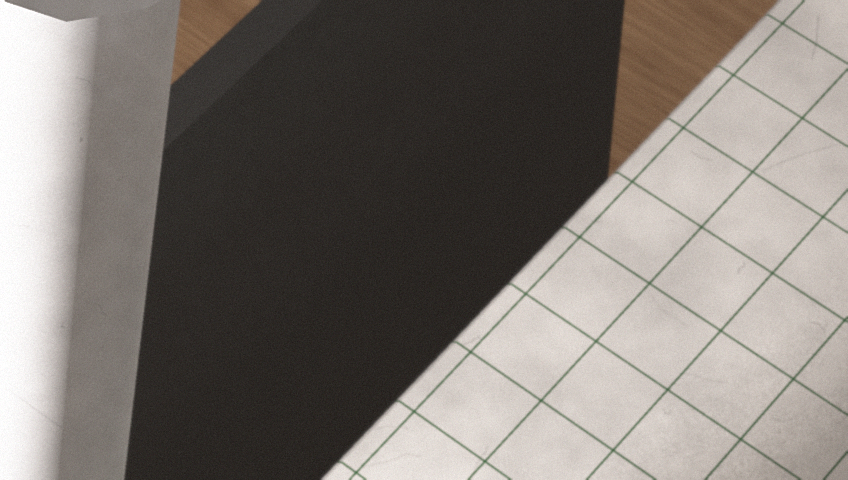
<question>Which is farther away in this picture, the spot at (490,104) or the spot at (70,145)? Reply in plain English.</question>
<answer>The farther one is the spot at (490,104).</answer>
<question>What's the z-distance of the spot at (61,211) from the camera, in cm? A rough figure will do. Reply in plain English.</question>
<answer>Roughly 69 cm from the viewpoint.</answer>
<question>Tell me if the spot at (837,215) is nearer to the camera than 78 cm.</question>
<answer>No</answer>
<question>Determine the distance from the spot at (61,211) to the spot at (154,313). [cm] A rough figure will do. Reply in plain English.</question>
<answer>I get 67 cm.</answer>
<question>What's the z-distance of the spot at (521,392) from the camera, in cm? A rough figure will do. Reply in plain English.</question>
<answer>About 133 cm.</answer>
<question>Checking: how far is the spot at (101,293) from my camera right now, in cm? A rough figure will do. Reply in plain English.</question>
<answer>Somewhere near 73 cm.</answer>
